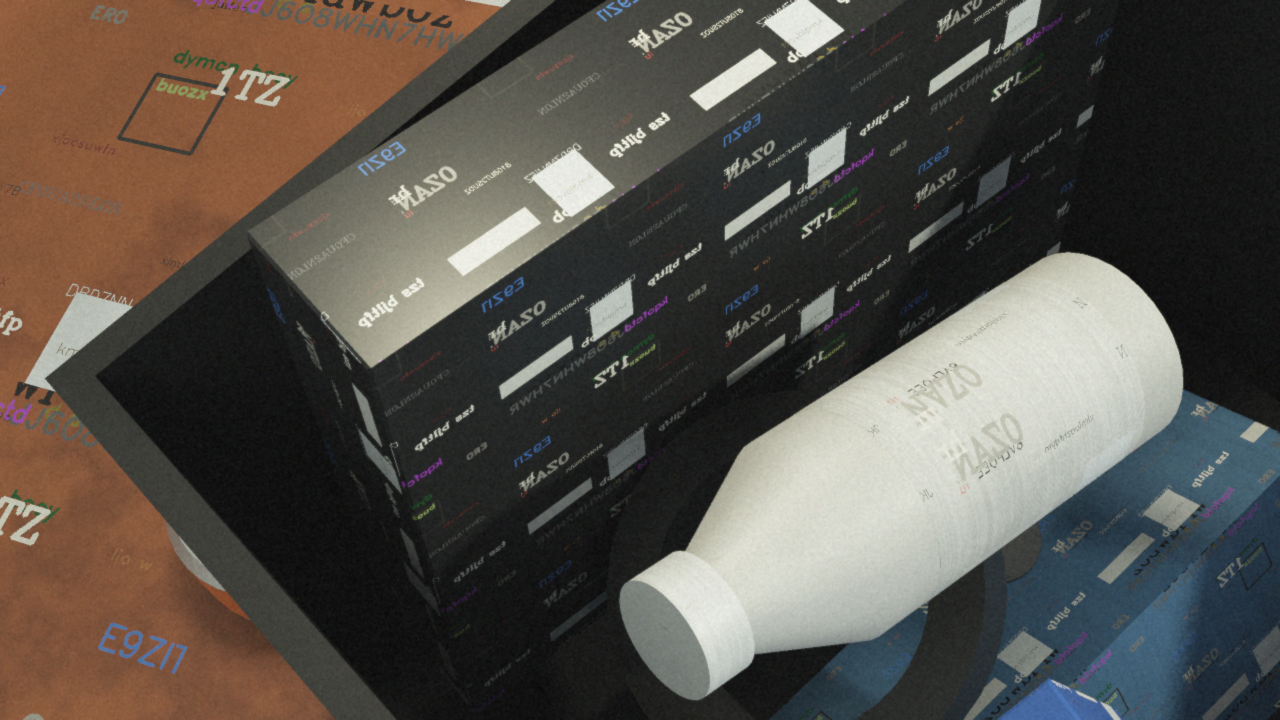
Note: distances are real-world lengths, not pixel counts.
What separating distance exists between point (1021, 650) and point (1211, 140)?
0.524 feet

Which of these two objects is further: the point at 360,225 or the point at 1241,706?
the point at 1241,706

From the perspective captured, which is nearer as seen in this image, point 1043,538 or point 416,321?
point 416,321

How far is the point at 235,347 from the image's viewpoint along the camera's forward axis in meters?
0.486

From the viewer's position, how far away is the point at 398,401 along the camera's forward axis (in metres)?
0.417

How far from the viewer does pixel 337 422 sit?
0.466 m

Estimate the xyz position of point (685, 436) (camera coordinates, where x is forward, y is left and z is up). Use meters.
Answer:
(0.518, -0.012, -0.021)

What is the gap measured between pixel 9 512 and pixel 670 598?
0.390 meters

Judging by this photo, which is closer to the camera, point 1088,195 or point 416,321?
point 416,321

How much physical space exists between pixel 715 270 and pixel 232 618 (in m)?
0.276

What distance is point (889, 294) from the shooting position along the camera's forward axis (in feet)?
1.839

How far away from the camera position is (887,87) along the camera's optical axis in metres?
0.473

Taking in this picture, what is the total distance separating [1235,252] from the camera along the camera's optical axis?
1.918 feet

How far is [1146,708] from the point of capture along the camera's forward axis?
1.704 feet

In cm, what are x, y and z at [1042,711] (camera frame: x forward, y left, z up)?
(41.3, -8.7, -7.6)

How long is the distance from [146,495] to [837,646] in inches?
10.24

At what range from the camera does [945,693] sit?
1.569 ft
